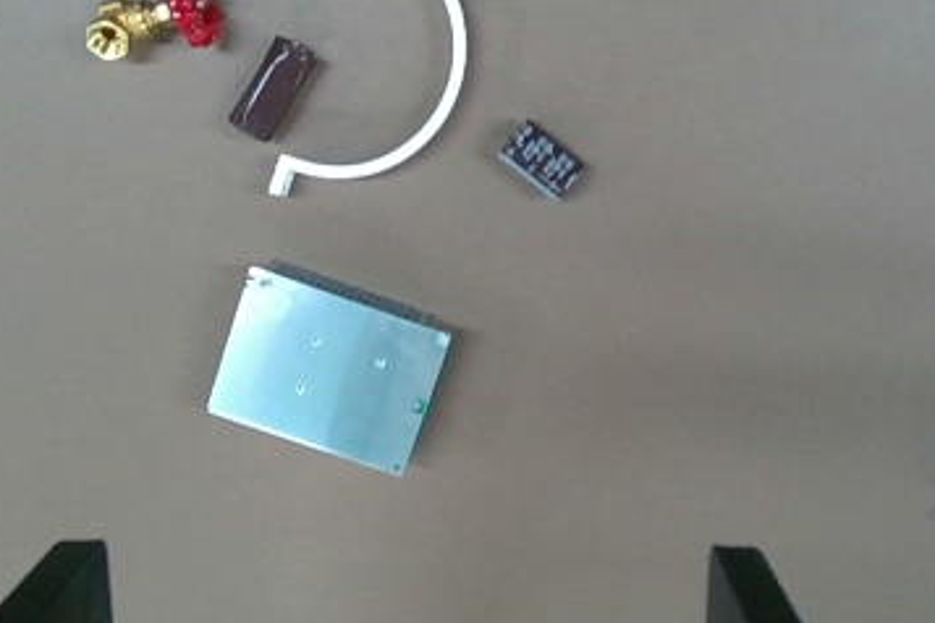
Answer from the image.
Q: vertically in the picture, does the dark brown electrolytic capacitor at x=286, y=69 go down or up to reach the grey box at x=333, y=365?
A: down
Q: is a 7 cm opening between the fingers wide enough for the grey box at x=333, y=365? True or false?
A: false
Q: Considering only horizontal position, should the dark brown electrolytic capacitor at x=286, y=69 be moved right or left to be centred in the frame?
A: right
